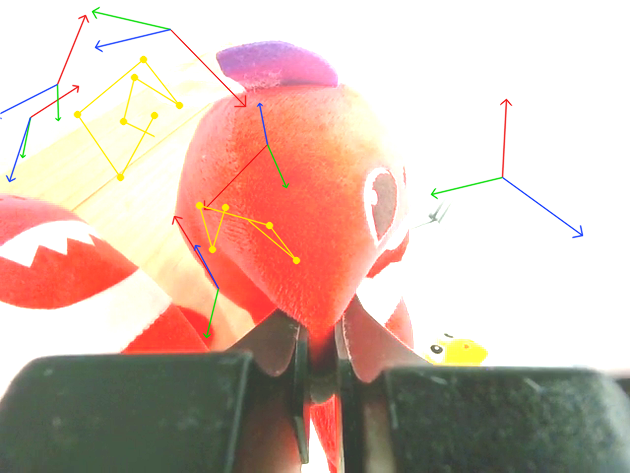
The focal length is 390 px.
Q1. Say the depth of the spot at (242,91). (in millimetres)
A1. Somewhere near 118 millimetres.

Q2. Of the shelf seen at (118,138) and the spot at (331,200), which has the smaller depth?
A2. The spot at (331,200), I think.

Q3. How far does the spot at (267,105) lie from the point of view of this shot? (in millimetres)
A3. It's roughly 114 millimetres from the lens.

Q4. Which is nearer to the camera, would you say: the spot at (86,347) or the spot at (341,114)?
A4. Should be the spot at (341,114).

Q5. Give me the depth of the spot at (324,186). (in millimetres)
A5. The depth is 110 millimetres.

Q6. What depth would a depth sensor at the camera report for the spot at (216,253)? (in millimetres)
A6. 122 millimetres, roughly.

